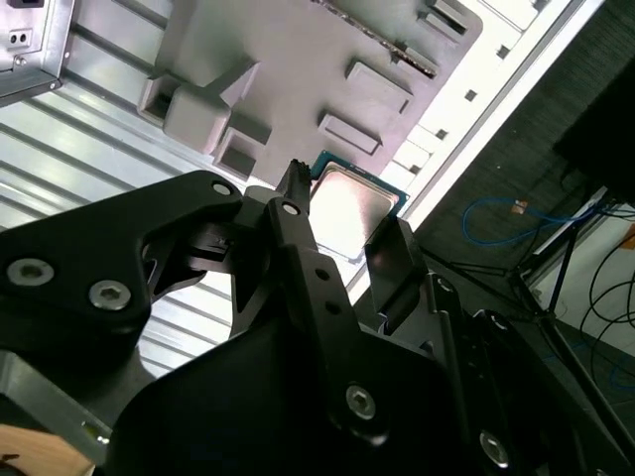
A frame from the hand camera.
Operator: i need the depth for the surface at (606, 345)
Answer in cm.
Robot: 152.8 centimeters from the camera.
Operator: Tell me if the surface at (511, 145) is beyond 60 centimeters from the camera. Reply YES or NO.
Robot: YES.
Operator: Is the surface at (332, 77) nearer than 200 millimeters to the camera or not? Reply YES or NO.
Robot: NO.
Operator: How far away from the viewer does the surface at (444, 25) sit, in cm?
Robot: 28.4 centimeters, roughly.
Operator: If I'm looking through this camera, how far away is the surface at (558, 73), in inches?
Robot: Maybe 43.5 inches.
